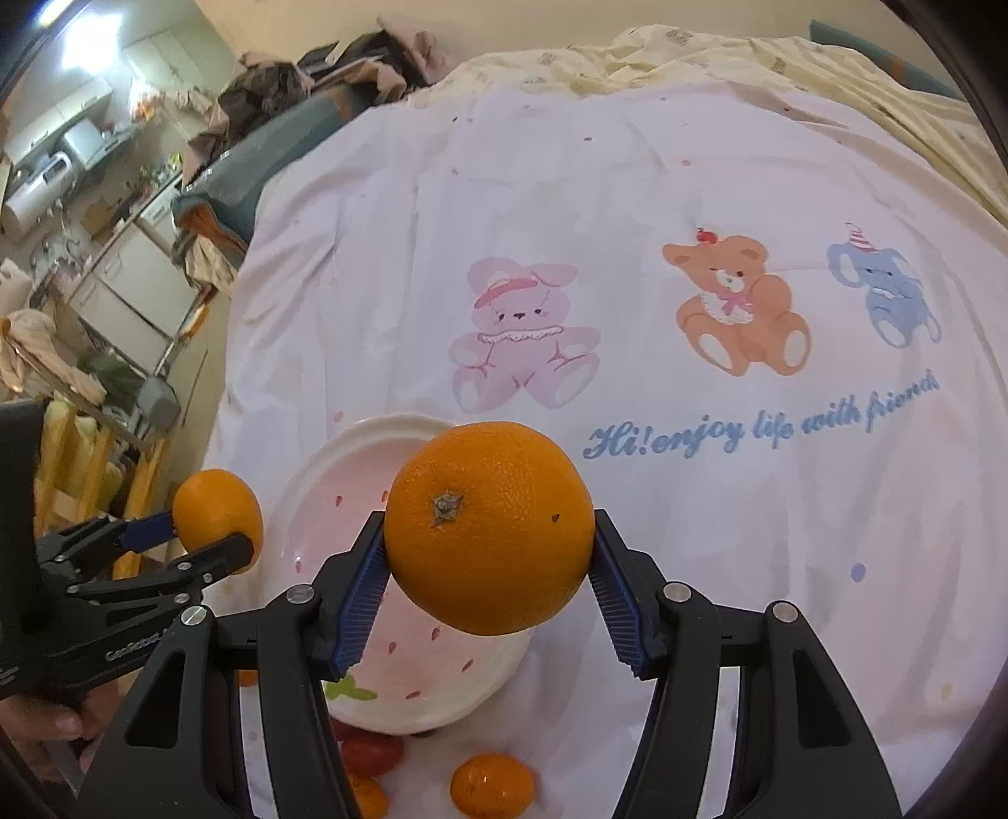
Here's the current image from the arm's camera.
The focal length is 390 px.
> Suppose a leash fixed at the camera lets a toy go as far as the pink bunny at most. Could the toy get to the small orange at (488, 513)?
yes
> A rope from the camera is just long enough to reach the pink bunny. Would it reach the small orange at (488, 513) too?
yes
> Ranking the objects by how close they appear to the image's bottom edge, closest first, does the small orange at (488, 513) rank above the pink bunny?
yes
